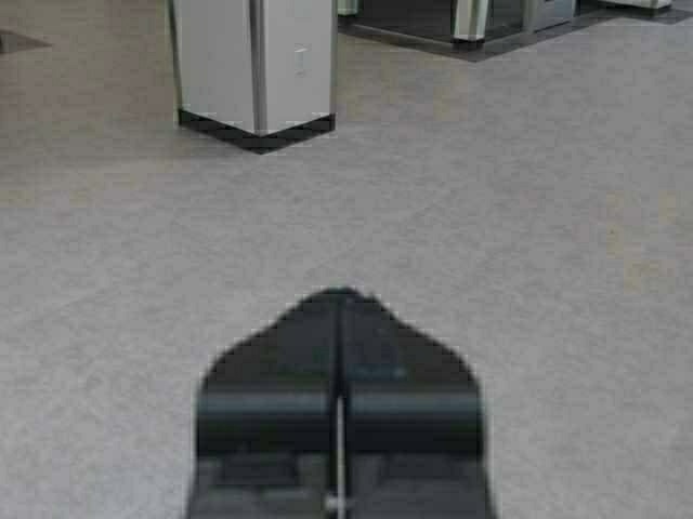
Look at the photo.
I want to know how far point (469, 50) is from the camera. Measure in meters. Approx. 5.14 m
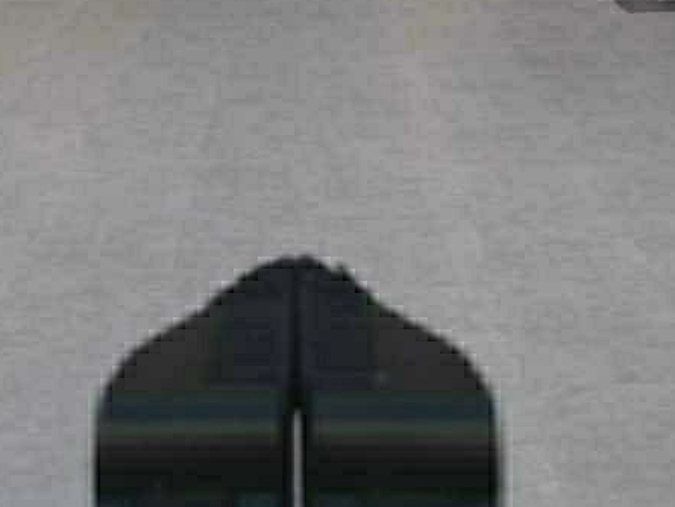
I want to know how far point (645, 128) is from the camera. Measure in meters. Approx. 3.23 m
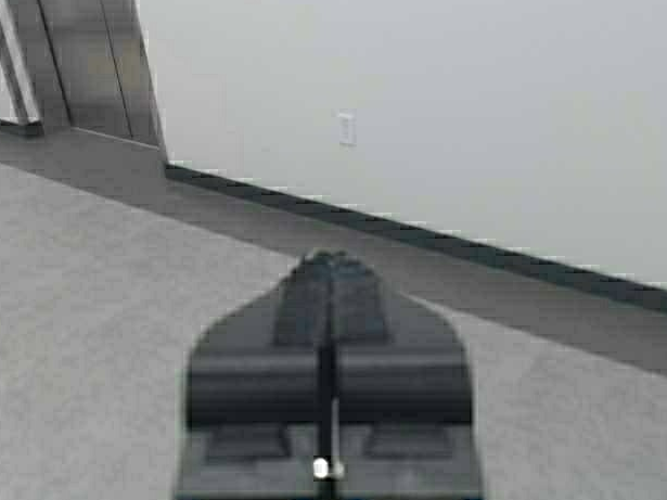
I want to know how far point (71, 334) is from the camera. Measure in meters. Approx. 2.04 m
